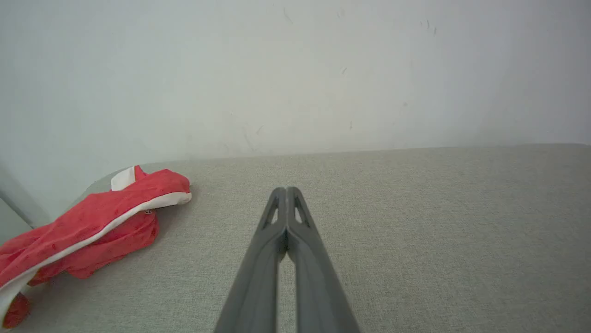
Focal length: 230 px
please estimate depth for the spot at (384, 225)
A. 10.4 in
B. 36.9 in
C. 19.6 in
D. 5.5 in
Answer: A
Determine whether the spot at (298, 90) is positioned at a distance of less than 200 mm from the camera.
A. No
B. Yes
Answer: A
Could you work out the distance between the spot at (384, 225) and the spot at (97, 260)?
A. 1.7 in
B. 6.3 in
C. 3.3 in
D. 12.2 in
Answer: D
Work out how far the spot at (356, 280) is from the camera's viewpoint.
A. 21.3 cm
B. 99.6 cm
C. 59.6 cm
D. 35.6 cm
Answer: A
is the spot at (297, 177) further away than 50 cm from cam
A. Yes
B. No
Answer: B
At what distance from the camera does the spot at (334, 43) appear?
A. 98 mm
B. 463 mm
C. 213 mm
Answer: B
